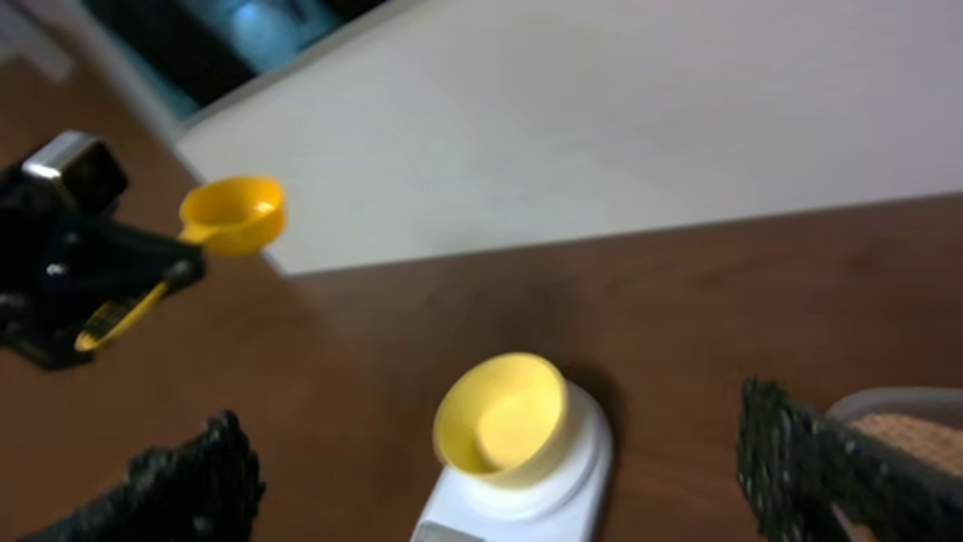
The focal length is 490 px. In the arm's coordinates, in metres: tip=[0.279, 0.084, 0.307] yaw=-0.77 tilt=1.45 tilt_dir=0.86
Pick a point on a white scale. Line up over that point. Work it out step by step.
White scale: at (476, 512)
Spot straight below the gripper: below the picture
Offset right in the picture ≈ -0.135 m
Offset up in the picture ≈ 0.180 m
Picture right, in the arm's axes = (cos(yaw), sin(yaw)) = (cos(-0.77), sin(-0.77)) = (0.718, -0.696)
Picture up, in the arm's axes = (-sin(yaw), cos(yaw)) = (0.696, 0.718)
Move = offset right * picture right + offset up * picture up = -0.135 * (0.718, -0.696) + 0.180 * (0.696, 0.718) = (0.028, 0.223) m
Goal = tip + move = (0.279, 0.084) + (0.028, 0.223) = (0.307, 0.307) m
Distance to move = sqrt(0.028^2 + 0.223^2) = 0.225 m
Lined up before moving (within 0.02 m)? 0.225 >= 0.02, so no
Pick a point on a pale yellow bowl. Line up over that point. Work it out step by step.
Pale yellow bowl: at (500, 420)
Spot straight below the gripper: below the picture
Offset right in the picture ≈ -0.101 m
Offset up in the picture ≈ 0.249 m
Picture right, in the arm's axes = (cos(yaw), sin(yaw)) = (cos(-0.77), sin(-0.77)) = (0.718, -0.696)
Picture up, in the arm's axes = (-sin(yaw), cos(yaw)) = (0.696, 0.718)
Move = offset right * picture right + offset up * picture up = -0.101 * (0.718, -0.696) + 0.249 * (0.696, 0.718) = (0.101, 0.249) m
Goal = tip + move = (0.279, 0.084) + (0.101, 0.249) = (0.380, 0.333) m
Distance to move = sqrt(0.101^2 + 0.249^2) = 0.269 m
Lined up before moving (within 0.02 m)? 0.269 >= 0.02, so no
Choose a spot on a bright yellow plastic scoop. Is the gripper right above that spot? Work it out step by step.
Bright yellow plastic scoop: at (232, 211)
Spot straight below the gripper: below the picture
Offset right in the picture ≈ -0.181 m
Offset up in the picture ≈ 0.240 m
Picture right, in the arm's axes = (cos(yaw), sin(yaw)) = (cos(-0.77), sin(-0.77)) = (0.718, -0.696)
Picture up, in the arm's axes = (-sin(yaw), cos(yaw)) = (0.696, 0.718)
Move = offset right * picture right + offset up * picture up = -0.181 * (0.718, -0.696) + 0.240 * (0.696, 0.718) = (0.037, 0.298) m
Goal = tip + move = (0.279, 0.084) + (0.037, 0.298) = (0.316, 0.382) m
Distance to move = sqrt(0.037^2 + 0.298^2) = 0.300 m
Lined up (within 0.02 m)? 0.300 >= 0.02, so no
